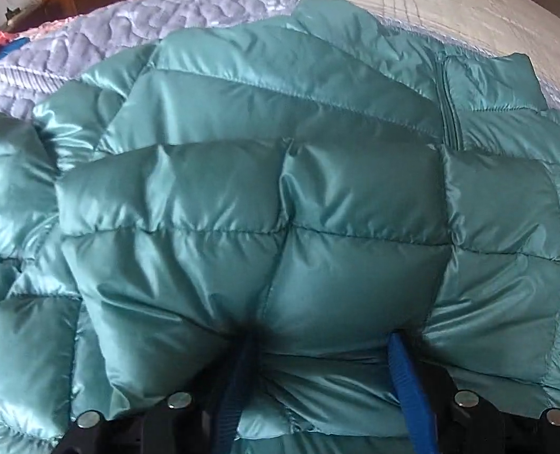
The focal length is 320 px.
Prompt: Seen from the camera, which is farther off, point [484, 0] or the teal jacket located at [267, 191]?
(A) the teal jacket located at [267, 191]
(B) point [484, 0]
Response: (B)

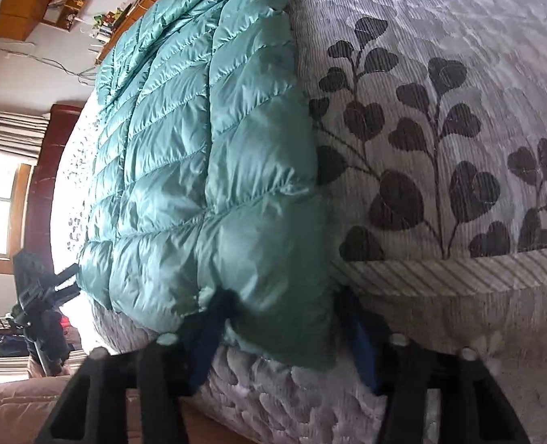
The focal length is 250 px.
Prompt: Seen from the camera, which is farther off, the quilt located at [463, 88] or the jacket located at [185, 149]?
(A) the jacket
(B) the quilt
Response: (A)

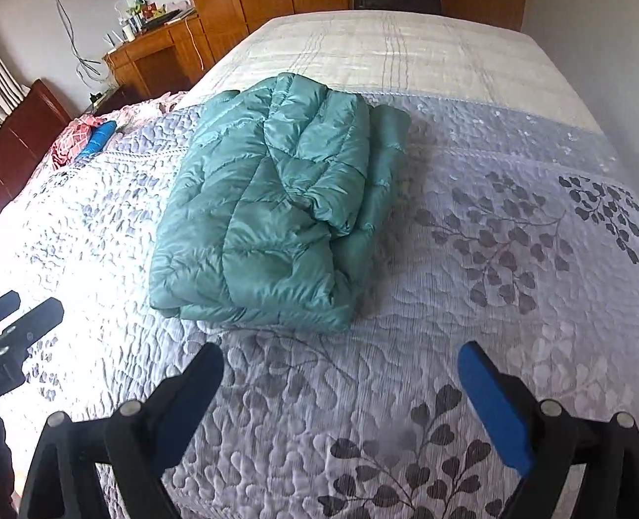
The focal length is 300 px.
Prompt: Seen from the camera, which is farther off, point [568, 284] or the pale plaid sheet located at [390, 49]?
(A) point [568, 284]
(B) the pale plaid sheet located at [390, 49]
Response: (B)

